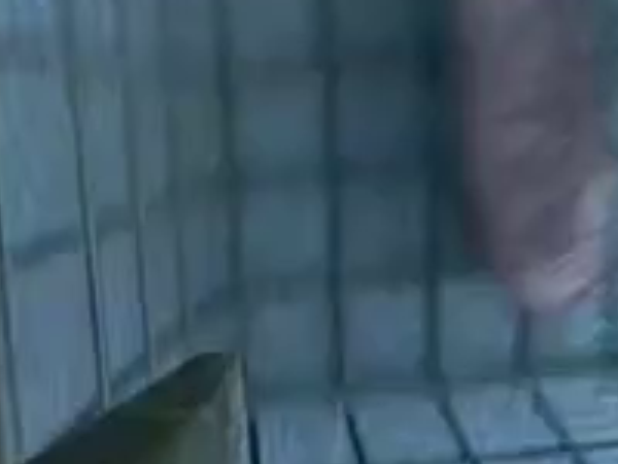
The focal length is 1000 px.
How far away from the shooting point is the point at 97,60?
0.259 meters

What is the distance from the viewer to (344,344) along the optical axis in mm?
271

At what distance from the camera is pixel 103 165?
26.2 centimetres

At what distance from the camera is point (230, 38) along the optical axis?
260 mm

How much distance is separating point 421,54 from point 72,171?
0.096 meters

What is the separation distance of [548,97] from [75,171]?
12.6 centimetres

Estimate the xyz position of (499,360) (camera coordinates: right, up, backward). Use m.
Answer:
(0.053, -0.036, -0.275)

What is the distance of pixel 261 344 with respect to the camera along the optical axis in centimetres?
26.9

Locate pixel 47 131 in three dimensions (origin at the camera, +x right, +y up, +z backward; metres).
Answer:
(-0.065, 0.026, -0.261)

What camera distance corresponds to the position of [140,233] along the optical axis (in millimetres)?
264

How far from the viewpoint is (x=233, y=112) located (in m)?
0.262

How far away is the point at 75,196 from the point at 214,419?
18.0cm

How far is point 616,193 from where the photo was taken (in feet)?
0.893

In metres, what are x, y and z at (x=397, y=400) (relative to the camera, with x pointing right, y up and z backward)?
(0.025, -0.046, -0.274)

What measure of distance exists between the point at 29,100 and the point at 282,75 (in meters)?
0.064

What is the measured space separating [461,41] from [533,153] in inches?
1.41

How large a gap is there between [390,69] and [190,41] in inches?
2.07

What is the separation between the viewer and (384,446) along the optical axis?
27.5 centimetres
